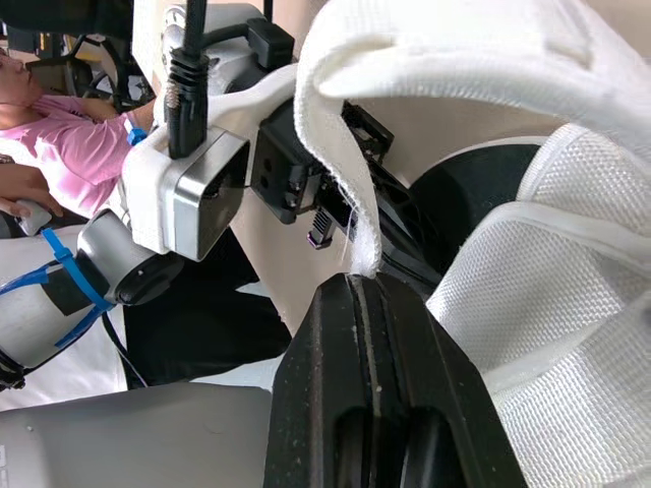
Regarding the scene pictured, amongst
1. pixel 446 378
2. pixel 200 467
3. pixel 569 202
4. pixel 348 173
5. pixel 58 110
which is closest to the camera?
pixel 446 378

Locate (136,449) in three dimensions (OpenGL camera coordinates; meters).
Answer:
(-0.125, -0.134, -0.258)

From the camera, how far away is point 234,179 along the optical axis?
0.16m

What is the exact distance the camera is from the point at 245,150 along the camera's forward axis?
0.16m

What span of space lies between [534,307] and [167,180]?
12.8 centimetres

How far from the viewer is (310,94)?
0.232 ft

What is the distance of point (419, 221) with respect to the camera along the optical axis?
0.554 feet

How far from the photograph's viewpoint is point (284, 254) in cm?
29.0

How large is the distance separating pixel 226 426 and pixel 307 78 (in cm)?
28.3

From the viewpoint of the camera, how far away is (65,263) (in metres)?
0.27

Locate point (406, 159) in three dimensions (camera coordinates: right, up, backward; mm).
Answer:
(39, 43, -196)

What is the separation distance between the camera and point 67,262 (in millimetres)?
274

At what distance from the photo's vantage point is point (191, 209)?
0.14m

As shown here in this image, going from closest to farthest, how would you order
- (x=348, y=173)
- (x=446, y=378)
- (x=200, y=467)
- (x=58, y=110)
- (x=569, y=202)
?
(x=446, y=378), (x=348, y=173), (x=569, y=202), (x=200, y=467), (x=58, y=110)

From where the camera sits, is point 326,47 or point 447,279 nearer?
point 326,47

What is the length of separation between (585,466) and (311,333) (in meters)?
0.09

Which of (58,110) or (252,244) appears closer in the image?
(252,244)

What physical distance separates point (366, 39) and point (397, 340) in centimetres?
4.8

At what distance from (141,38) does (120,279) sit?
1.506ft

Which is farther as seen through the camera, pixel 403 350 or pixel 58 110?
pixel 58 110

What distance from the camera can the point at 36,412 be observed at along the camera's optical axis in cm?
25.6

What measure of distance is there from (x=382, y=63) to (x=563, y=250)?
0.306 ft

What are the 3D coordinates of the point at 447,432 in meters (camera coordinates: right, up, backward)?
(0.016, -0.026, -0.054)
